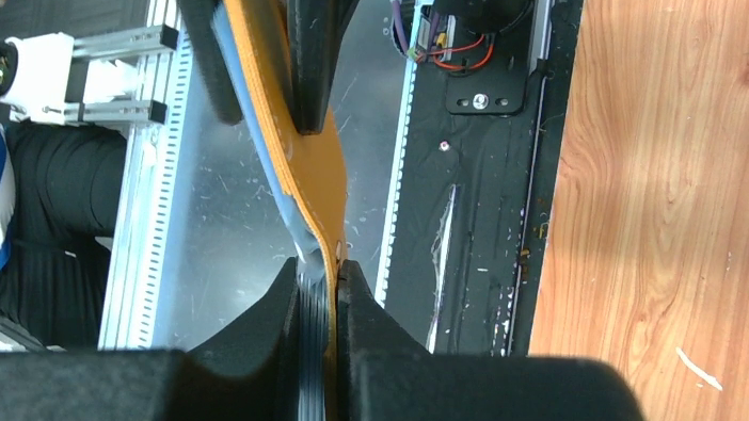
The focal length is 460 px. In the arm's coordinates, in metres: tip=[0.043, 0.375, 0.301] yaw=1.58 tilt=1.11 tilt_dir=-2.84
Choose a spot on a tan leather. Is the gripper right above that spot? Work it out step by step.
Tan leather: pixel (307, 156)
Where the gripper would land: (505, 279)
Error right in the picture ≈ 0.010 m, after correcting for the viewing angle (in raw pixels, the point is left of the landing spot)
Error up in the picture ≈ 0.030 m
Picture right, in the arm's axes = (cos(yaw), sin(yaw)) = (cos(1.58), sin(1.58)) = (-0.009, 1.000)
Picture up, in the arm's axes = (-sin(yaw), cos(yaw)) = (-1.000, -0.009)
Move = error right · picture right + error up · picture up = 0.010 · (-0.009, 1.000) + 0.030 · (-1.000, -0.009) = (-0.030, 0.010) m
Goal = tip + move = (0.043, 0.375) + (-0.030, 0.010) = (0.013, 0.385) m
Distance to move = √((-0.030)² + 0.010²) = 0.032 m
Lined up (within 0.02 m)? 0.032 ≥ 0.02, so no
